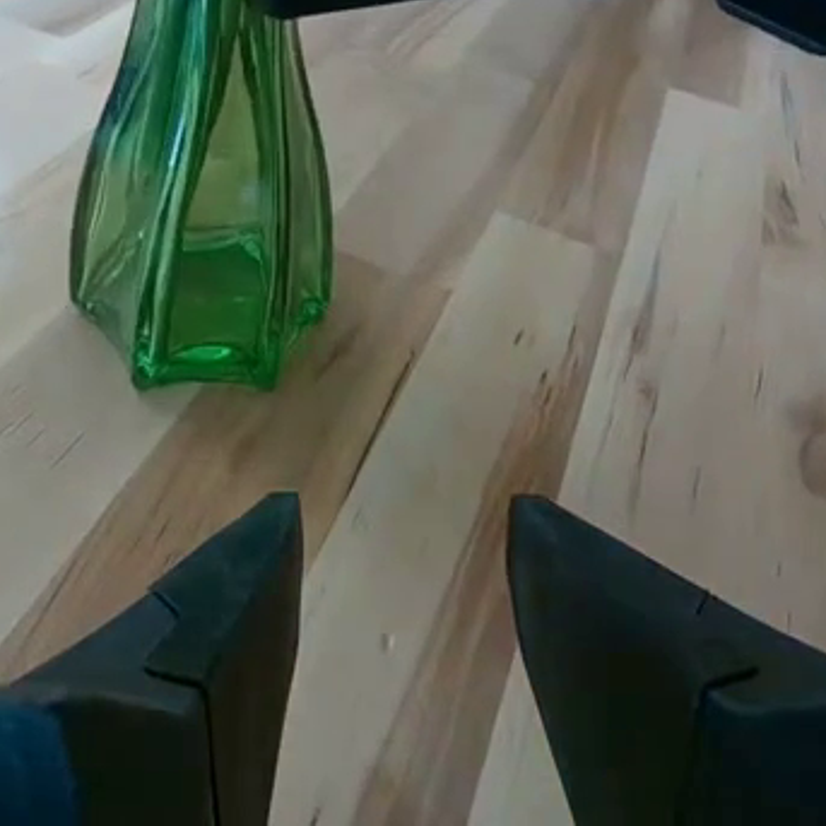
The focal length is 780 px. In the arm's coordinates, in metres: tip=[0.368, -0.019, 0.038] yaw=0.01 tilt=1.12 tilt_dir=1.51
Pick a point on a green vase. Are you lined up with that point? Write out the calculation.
Green vase: at (201, 239)
Spot straight below the gripper: (358, 690)
Error right in the image ≈ -0.039 m
Error up in the image ≈ 0.076 m
Image right, in the arm's axes = (cos(yaw), sin(yaw)) = (cos(0.01), sin(0.01)) = (1.000, 0.010)
Image up, in the arm's axes = (-sin(yaw), cos(yaw)) = (-0.010, 1.000)
Move = error right × image right + error up × image up = -0.039 × (1.000, 0.010) + 0.076 × (-0.010, 1.000) = (-0.040, 0.076) m
Goal = tip + move = (0.368, -0.019) + (-0.040, 0.076) = (0.328, 0.057) m
Length of the move = √((-0.040)² + 0.076²) = 0.086 m
Lined up (within 0.02 m)? 0.086 ≥ 0.02, so no
